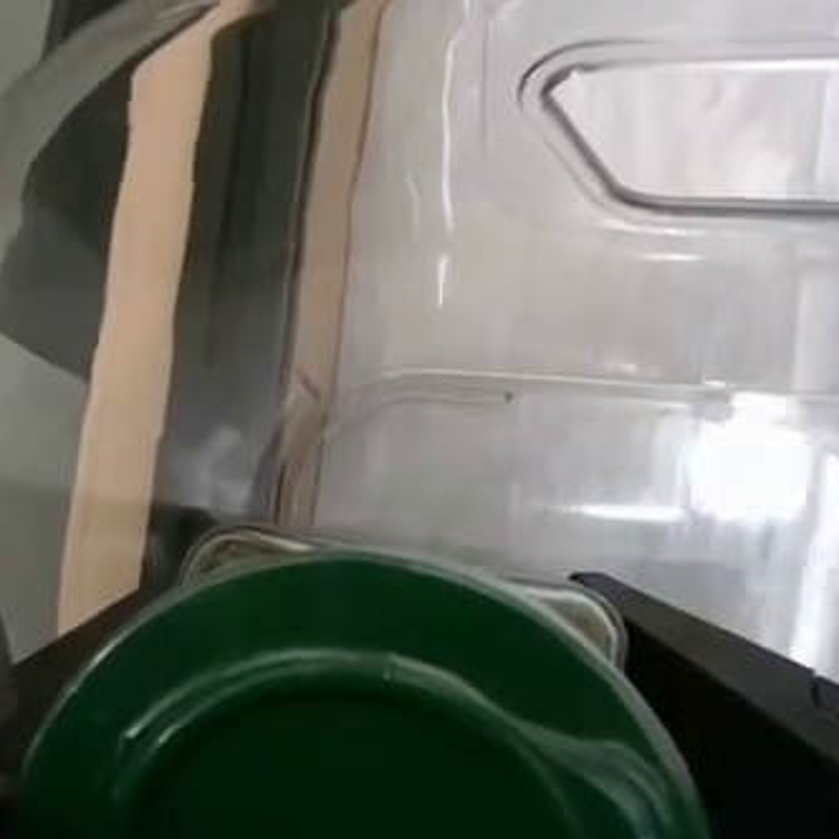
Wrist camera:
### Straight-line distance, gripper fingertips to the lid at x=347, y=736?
5.2 cm

